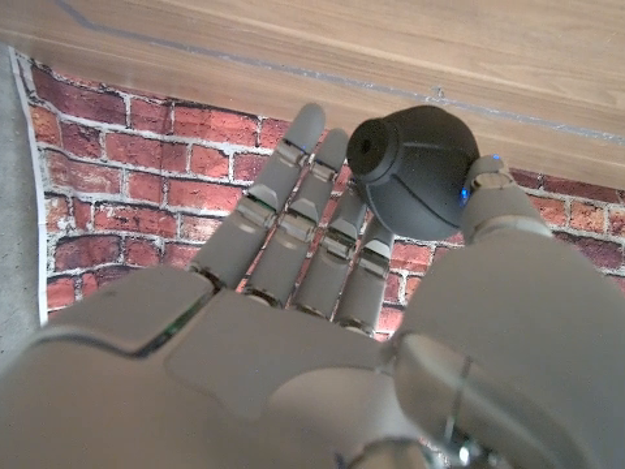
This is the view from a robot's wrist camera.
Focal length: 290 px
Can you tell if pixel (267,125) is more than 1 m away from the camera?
No.
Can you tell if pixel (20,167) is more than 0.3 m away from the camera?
Yes.
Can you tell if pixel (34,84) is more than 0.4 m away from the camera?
Yes.
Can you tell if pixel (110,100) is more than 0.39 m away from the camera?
Yes.
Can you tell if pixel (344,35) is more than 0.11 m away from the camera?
Yes.
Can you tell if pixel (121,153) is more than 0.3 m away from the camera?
Yes.
